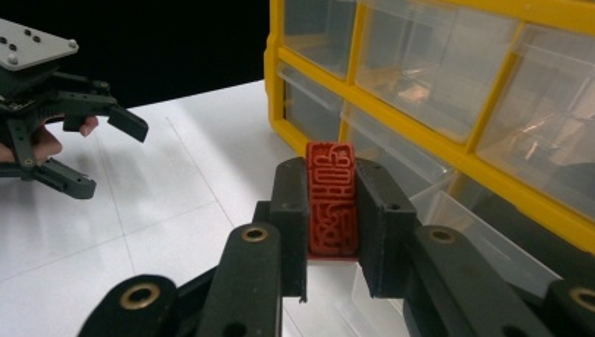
(1) Is the camera more than 17 cm away from the point at (25, 315)? Reply YES or NO.
Solution: YES
(2) Who is nearer to the camera, the point at (69, 267) or the point at (487, 112)?
Solution: the point at (487, 112)
(3) Say the depth of the point at (172, 195).
Solution: about 34 cm
(4) Depth-wise, how much farther is the point at (128, 243) than the point at (507, 60)?
Solution: about 12 cm
